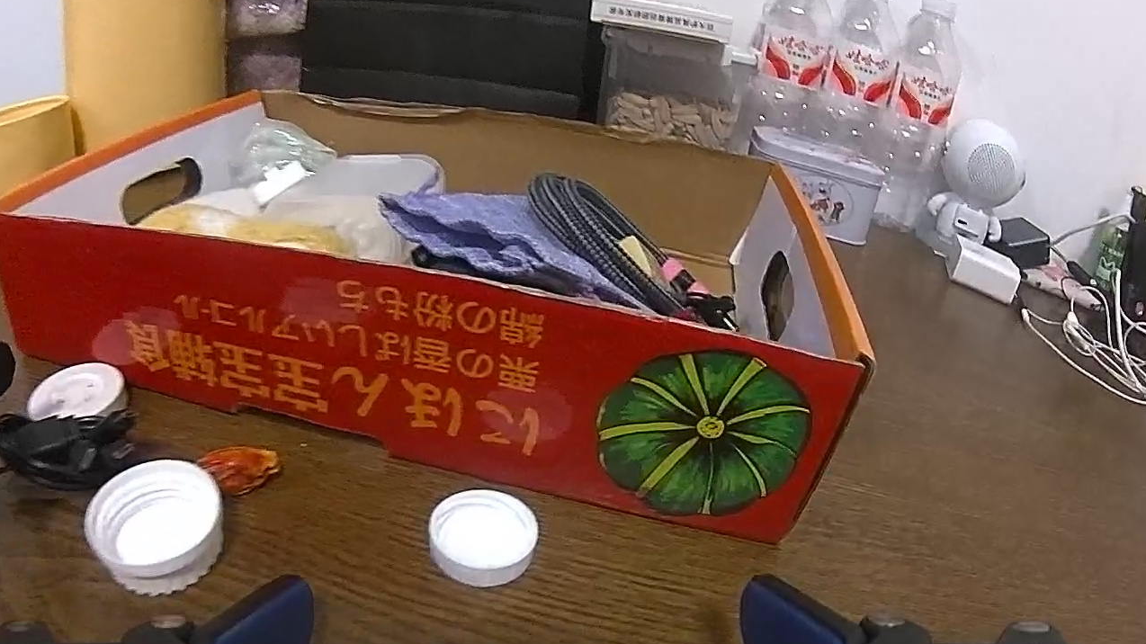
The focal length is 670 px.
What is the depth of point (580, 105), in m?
0.488
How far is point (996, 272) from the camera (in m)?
0.429
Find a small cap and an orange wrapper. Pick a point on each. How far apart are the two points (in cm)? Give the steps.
Small cap: pixel (482, 537), depth ≈ 18.5 cm
Orange wrapper: pixel (242, 466), depth ≈ 19.5 cm
Gap across the image ≈ 7.8 cm
Depth gap = 19.5 - 18.5 = 1.0 cm
Straight-line distance = sqrt(gap across the image^2 + depth gap^2) = sqrt(7.8^2 + 1.0^2) = 7.9 cm
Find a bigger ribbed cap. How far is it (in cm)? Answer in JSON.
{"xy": [156, 524], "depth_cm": 16.5}
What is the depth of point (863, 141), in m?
0.500
